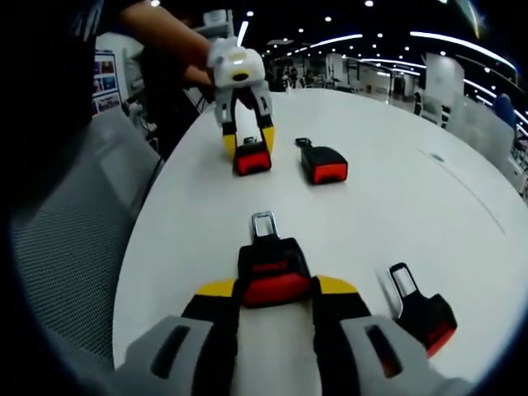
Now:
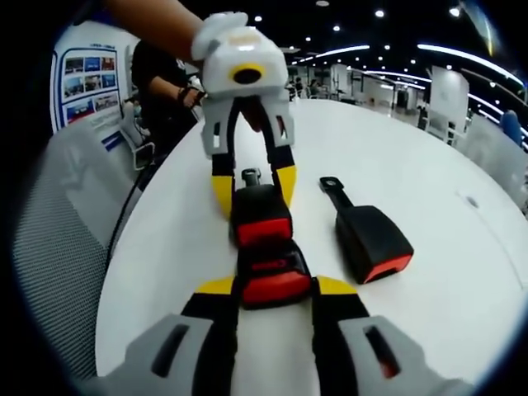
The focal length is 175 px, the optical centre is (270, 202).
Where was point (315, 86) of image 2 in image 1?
[310, 75]
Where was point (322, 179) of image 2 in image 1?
[297, 139]
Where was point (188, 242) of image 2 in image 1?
[207, 176]
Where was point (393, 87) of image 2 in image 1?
[389, 74]
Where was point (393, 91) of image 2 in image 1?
[389, 78]
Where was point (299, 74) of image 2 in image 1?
[294, 65]
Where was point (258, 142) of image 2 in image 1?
[254, 123]
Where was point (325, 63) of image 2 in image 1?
[320, 52]
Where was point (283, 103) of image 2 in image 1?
[264, 89]
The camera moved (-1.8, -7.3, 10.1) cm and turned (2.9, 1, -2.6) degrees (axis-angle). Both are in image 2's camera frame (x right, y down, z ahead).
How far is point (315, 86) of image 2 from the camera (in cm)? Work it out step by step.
Match in image 1: (310, 75)
Lens distortion: too large to triangulate
Depth: about 495.4 cm
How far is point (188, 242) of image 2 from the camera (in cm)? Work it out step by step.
Match in image 1: (207, 176)
Lens distortion: too large to triangulate
Depth: about 16.0 cm
